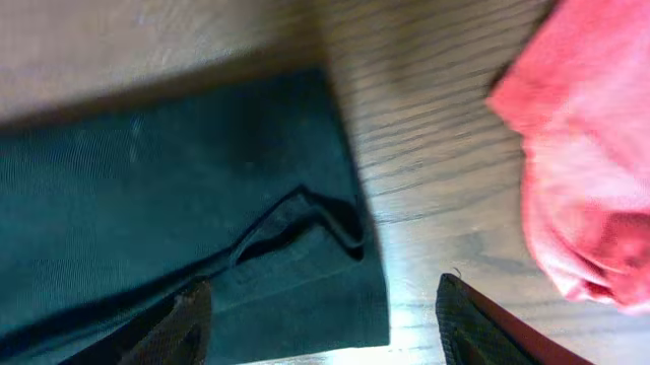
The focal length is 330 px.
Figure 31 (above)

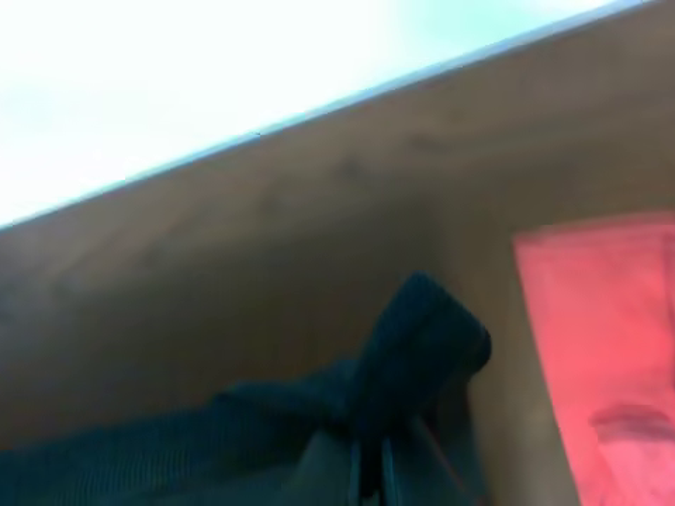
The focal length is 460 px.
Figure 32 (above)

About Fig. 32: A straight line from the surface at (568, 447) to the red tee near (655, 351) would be 94 mm long.
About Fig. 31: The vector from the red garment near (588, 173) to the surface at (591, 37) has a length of 59 mm.
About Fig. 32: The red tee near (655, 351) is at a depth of 313 mm.
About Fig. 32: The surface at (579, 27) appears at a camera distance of 428 mm.
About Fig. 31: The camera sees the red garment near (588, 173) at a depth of 145 mm.
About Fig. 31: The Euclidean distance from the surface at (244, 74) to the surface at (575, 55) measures 128 mm.
